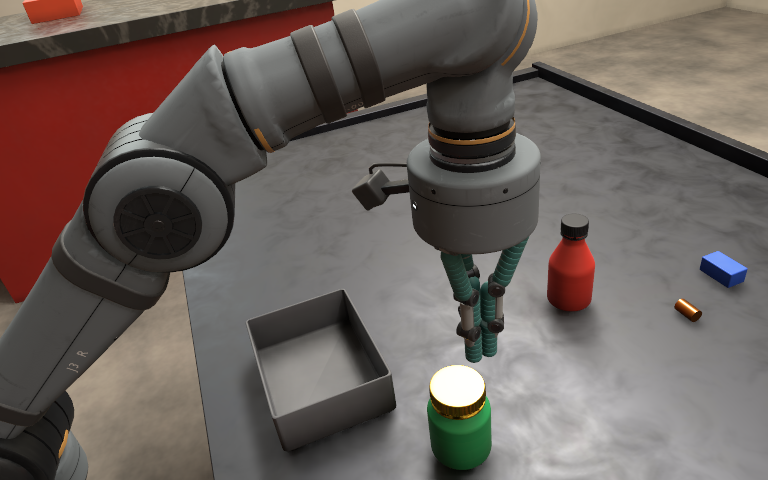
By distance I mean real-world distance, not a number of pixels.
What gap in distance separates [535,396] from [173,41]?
6.674 feet

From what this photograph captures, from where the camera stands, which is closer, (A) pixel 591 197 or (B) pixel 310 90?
(B) pixel 310 90

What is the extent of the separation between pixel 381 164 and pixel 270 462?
376 mm

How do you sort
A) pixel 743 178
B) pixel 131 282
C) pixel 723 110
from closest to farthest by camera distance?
pixel 131 282, pixel 743 178, pixel 723 110

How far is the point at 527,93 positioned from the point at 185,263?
126.5 cm

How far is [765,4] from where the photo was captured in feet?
15.091

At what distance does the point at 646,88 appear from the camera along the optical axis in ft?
11.879

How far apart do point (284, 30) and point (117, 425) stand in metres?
1.583

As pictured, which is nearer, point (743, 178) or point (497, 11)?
point (497, 11)

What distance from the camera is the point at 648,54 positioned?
414.6 centimetres

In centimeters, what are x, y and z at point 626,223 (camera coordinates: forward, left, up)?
(94.2, -39.9, 2.7)

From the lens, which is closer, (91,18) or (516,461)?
(516,461)

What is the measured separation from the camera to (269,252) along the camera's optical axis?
996 millimetres

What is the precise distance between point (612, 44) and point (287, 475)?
15.097ft

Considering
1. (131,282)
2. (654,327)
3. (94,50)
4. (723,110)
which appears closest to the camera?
(131,282)

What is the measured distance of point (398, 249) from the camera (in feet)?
3.140

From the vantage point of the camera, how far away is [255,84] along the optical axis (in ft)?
1.126

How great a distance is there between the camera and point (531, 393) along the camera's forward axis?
67.6cm

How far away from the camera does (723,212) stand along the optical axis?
0.936 meters

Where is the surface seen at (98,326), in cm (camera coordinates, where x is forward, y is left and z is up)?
(40.6, 20.3, -6.1)

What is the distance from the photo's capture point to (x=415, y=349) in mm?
759

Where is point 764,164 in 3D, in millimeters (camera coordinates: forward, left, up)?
(1007, -669, 133)

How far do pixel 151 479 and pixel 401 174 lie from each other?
46.25 inches
